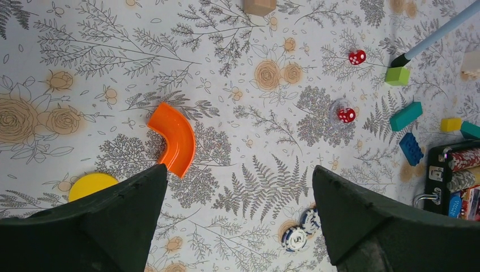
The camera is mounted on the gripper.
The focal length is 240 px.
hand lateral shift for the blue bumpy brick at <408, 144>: Right by 32.1 centimetres.
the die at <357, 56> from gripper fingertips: 32.1 centimetres.
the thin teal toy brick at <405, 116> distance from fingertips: 42.3 centimetres.
